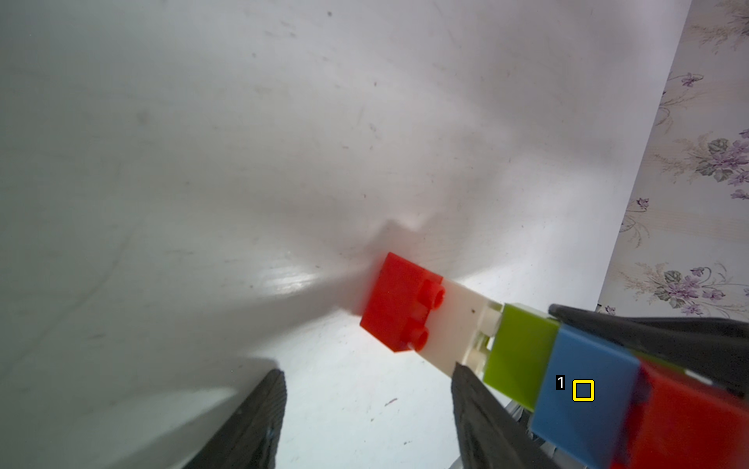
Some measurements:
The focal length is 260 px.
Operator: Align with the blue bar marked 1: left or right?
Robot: right
